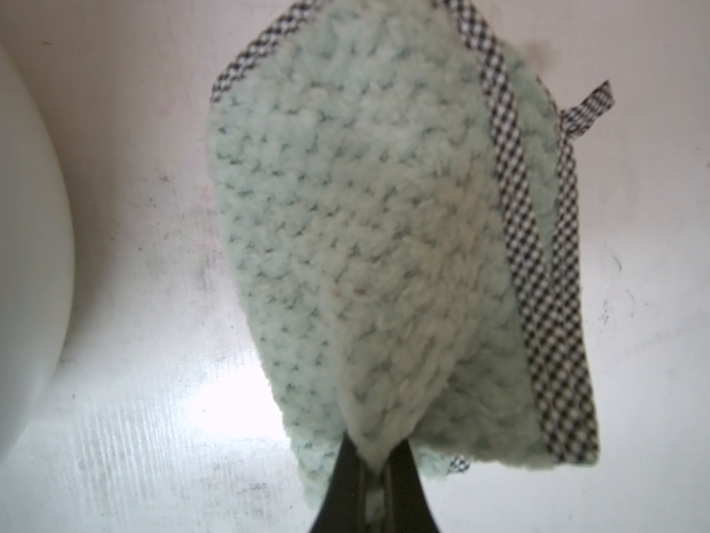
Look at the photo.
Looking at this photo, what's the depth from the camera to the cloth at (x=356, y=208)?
approx. 0.088 m

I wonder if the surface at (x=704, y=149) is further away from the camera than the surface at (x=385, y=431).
yes

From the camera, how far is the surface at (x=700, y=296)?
approx. 0.153 m

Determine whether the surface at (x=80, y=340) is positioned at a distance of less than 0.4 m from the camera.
yes

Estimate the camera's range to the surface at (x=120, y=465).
approx. 0.186 m

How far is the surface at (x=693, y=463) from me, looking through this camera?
approx. 0.168 m

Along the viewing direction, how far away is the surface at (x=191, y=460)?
approx. 0.183 m

